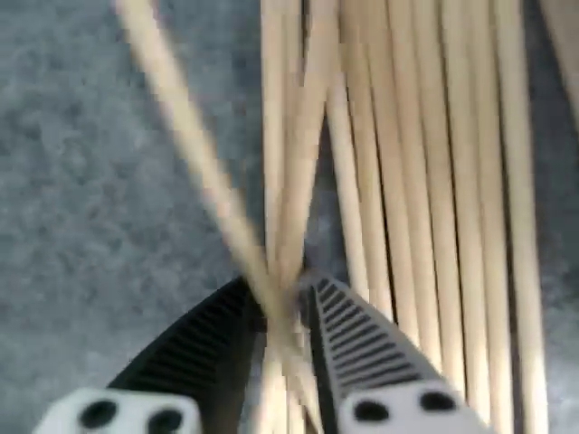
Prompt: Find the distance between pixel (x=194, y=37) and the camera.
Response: 9.8 cm

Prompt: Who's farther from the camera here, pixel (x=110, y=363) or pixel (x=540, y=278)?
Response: pixel (x=110, y=363)

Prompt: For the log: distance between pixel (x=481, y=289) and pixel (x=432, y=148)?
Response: 4.1 cm

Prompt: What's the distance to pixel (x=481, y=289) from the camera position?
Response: 11.1 cm

